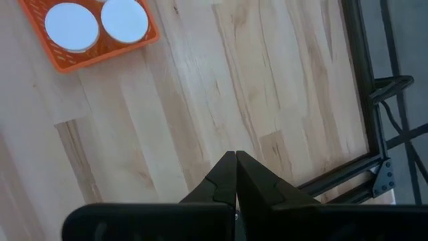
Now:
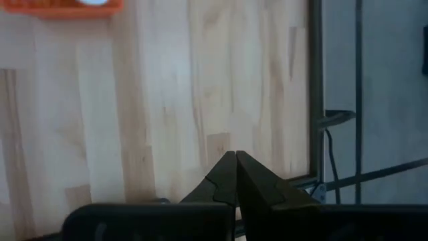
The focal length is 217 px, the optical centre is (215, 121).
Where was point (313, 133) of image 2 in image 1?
[367, 109]
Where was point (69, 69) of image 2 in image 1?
[119, 106]
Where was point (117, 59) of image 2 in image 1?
[159, 85]
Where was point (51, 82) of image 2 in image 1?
[106, 123]
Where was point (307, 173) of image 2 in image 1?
[367, 151]
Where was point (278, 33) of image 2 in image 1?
[310, 12]
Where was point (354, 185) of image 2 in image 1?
[403, 144]
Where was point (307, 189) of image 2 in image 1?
[372, 169]
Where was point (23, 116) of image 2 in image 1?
[91, 160]
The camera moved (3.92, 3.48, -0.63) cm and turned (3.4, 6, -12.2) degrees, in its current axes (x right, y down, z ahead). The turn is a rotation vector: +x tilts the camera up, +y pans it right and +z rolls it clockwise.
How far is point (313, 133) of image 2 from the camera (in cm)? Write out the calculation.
Match in image 1: (367, 109)
Lens distortion: small
Corrected for the turn = (367, 109) rotated by (-3.4, -6, 12.2) degrees = (334, 150)
Disparity in x = 334 − 313 = 21 px
Pixels from centre = 334 − 215 = 119 px
Depth = (focal length × move right − pixels from centre × move ahead) / disparity = (217 × 3.92 − 119 × (-0.63)) / 21 = (850.64 − (-74.97)) / 21 = 925.61 / 21 = 44.1 cm
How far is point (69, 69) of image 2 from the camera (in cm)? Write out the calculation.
Match in image 1: (119, 106)
Lens distortion: small
Corrected for the turn = (119, 106) rotated by (-3.4, -6, 12.2) degrees = (96, 95)
Disparity in x = 96 − 69 = 27 px
Pixels from centre = 96 − 215 = -119 px
Depth = (focal length × move right − pixels from centre × move ahead) / disparity = (217 × 3.92 − (-119) × (-0.63)) / 27 = (850.64 − 74.97) / 27 = 775.67 / 27 = 28.7 cm
